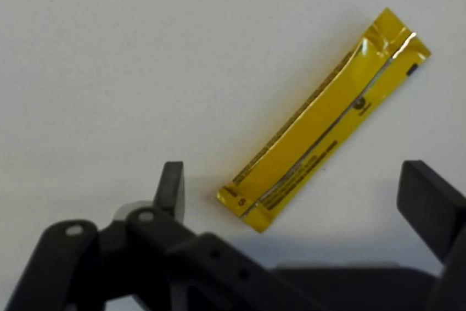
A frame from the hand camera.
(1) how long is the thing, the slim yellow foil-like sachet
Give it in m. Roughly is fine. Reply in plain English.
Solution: A ruler laid along the slim yellow foil-like sachet would read about 0.11 metres.
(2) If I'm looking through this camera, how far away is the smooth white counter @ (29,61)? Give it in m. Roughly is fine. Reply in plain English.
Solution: Relative to the camera, the smooth white counter sits at a depth of 0.16 metres.
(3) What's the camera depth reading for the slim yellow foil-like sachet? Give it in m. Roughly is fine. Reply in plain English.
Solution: The estimated depth of the slim yellow foil-like sachet from the camera is 0.17 metres.
